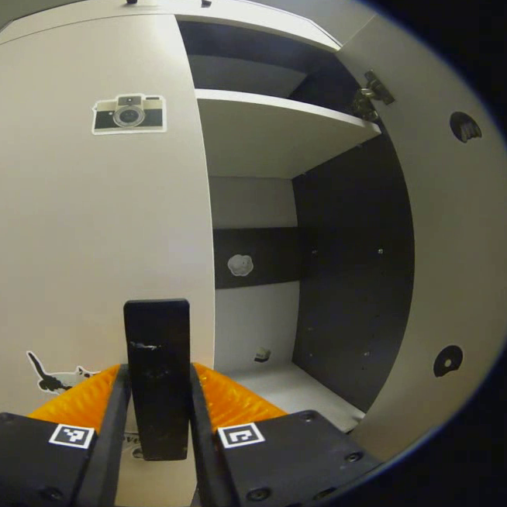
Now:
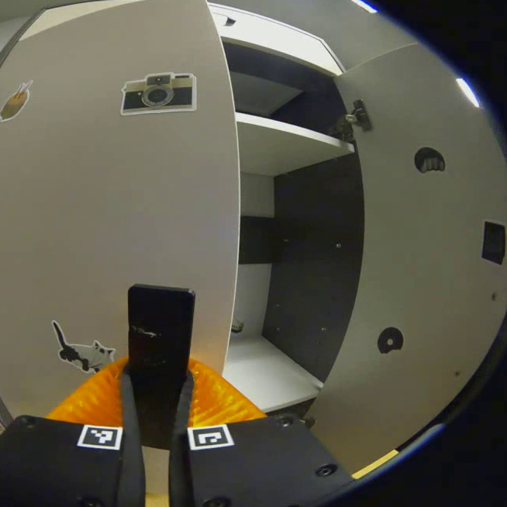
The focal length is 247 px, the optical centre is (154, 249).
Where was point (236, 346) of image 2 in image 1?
[262, 376]
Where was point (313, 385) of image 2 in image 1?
[353, 417]
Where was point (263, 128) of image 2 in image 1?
[271, 108]
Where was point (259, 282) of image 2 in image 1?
[285, 303]
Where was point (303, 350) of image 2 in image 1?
[342, 378]
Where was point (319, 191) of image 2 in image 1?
[348, 186]
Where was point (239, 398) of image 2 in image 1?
on the gripper
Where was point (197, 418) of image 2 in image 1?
on the gripper
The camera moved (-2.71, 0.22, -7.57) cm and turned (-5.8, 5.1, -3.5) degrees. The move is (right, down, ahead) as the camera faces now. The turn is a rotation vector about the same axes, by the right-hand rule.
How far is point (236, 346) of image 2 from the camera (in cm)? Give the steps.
Match in image 1: (262, 376)
Lens distortion: too large to triangulate
Depth ≈ 53.4 cm
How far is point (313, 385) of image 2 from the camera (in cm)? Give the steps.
Match in image 1: (353, 417)
Lens distortion: too large to triangulate
Depth ≈ 31.1 cm
